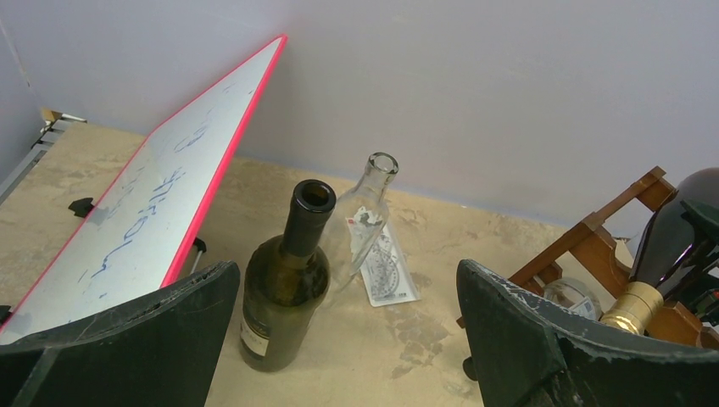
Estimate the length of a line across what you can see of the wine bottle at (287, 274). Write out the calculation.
Actual size ~ 7.0 cm
Edges: (251, 257), (325, 293)
Apparent size = sqrt((325 - 251)**2 + (293 - 257)**2) = 82 px
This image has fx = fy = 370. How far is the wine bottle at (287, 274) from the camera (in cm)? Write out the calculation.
Distance = focal length * actual size / apparent size = 370 * 7.0 / 82 = 31.6 cm
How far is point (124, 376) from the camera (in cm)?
7.9
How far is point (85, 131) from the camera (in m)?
0.567
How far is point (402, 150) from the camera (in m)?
0.624
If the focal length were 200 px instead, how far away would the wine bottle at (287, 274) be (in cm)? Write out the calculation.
Distance = focal length * actual size / apparent size = 200 * 7.0 / 82 = 17.1 cm
